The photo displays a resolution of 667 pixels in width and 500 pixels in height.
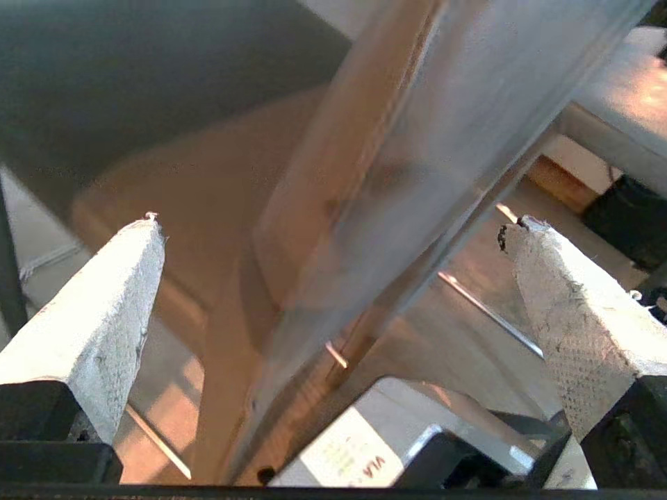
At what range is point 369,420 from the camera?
58.6cm

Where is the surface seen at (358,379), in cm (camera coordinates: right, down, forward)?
(5.1, 27.1, 94.1)

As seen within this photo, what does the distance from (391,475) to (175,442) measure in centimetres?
37.5

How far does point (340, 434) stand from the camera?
56.6 centimetres

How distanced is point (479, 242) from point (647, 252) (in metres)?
0.505

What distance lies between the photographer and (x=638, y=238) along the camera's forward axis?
55.39 inches

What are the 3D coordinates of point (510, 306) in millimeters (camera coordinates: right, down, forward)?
(474, 153, 1246)

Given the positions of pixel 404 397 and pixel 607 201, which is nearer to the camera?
pixel 404 397

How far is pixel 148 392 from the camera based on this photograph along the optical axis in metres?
0.753

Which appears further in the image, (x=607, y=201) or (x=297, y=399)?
(x=607, y=201)

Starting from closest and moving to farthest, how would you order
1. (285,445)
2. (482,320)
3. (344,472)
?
1. (344,472)
2. (285,445)
3. (482,320)

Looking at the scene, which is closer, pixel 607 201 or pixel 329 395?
pixel 329 395

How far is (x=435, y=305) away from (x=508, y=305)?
23.2 cm

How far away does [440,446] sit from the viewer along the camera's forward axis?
0.594m

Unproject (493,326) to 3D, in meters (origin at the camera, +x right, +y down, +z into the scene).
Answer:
(0.407, 0.196, 1.178)

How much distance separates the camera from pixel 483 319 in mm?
1183

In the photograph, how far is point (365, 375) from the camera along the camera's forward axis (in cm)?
95.4

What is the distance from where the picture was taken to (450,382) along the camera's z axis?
1.018m

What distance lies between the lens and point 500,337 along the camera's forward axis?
3.807 feet

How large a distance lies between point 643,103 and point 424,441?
22.83 inches

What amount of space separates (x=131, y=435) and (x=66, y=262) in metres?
0.378

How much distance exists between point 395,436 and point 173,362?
0.437 meters

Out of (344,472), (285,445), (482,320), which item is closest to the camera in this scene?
(344,472)
